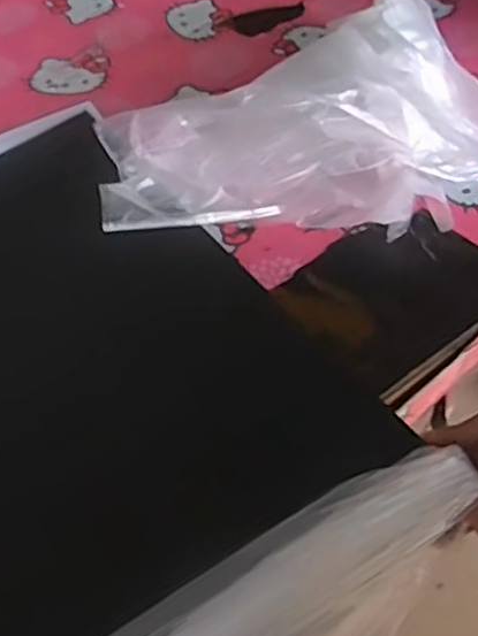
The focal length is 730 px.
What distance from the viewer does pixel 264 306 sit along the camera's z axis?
1.970ft

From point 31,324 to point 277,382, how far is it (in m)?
0.217

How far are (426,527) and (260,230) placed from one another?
1.028ft

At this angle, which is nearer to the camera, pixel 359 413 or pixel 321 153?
pixel 359 413

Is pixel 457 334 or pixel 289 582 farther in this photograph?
pixel 457 334

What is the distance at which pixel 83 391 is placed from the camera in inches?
25.29

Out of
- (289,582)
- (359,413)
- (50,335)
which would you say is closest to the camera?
(289,582)

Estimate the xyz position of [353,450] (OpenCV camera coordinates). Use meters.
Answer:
(0.088, 0.101, 0.583)

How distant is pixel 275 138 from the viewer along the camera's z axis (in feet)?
2.104

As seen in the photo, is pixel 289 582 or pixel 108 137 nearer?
pixel 289 582

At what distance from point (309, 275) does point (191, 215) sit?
0.111 metres

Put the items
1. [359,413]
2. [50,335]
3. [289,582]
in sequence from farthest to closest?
[50,335], [359,413], [289,582]

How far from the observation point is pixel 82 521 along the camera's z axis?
2.073 feet

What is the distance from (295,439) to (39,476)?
8.58 inches

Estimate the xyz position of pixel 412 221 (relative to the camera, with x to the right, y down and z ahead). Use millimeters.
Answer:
(156, -88, 660)

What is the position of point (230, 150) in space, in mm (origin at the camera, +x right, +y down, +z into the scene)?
(-7, -151, 648)

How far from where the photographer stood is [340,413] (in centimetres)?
58.7

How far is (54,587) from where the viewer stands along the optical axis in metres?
0.616

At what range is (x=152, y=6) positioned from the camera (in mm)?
869

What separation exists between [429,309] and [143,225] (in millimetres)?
241

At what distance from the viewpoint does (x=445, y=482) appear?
42.9cm

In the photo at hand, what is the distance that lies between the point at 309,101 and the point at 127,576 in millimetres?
431

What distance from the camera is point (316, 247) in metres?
0.640
